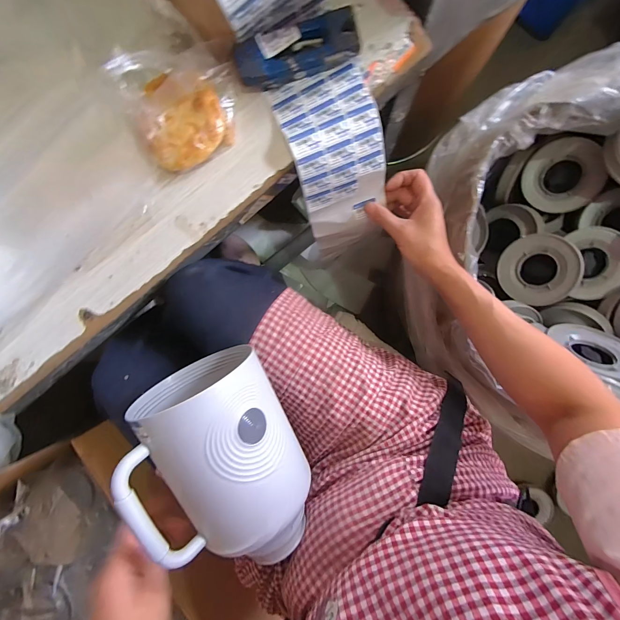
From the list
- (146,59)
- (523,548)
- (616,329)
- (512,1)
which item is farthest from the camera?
(616,329)

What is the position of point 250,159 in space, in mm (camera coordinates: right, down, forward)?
(-69, -174, 368)

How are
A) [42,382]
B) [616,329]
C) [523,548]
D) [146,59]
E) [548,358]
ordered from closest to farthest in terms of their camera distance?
[523,548] < [146,59] < [548,358] < [42,382] < [616,329]

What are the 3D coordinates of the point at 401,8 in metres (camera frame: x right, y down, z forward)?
(0.099, -0.328, 0.346)

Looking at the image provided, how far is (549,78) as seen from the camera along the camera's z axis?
48.1 cm

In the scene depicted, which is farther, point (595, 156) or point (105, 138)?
point (595, 156)

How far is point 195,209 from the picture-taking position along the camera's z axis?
1.235ft

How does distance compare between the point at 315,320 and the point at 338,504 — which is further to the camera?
the point at 315,320

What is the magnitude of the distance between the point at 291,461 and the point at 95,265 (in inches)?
12.84

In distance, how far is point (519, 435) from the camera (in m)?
0.531

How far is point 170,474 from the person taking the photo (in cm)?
29.3

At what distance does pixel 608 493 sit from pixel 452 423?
6.58 inches

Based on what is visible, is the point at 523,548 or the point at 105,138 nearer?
the point at 523,548

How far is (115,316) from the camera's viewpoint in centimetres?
39.9

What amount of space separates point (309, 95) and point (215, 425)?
36.1cm

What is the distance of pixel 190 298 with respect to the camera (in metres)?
0.405

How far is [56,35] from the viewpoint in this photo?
0.361 m

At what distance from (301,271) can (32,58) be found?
710mm

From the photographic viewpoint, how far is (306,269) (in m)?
0.975

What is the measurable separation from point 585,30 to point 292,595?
5.502 feet

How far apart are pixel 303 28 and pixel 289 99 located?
0.216ft

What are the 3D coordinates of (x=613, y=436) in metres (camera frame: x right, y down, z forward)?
(0.265, 0.110, 0.278)

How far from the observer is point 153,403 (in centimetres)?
32.4
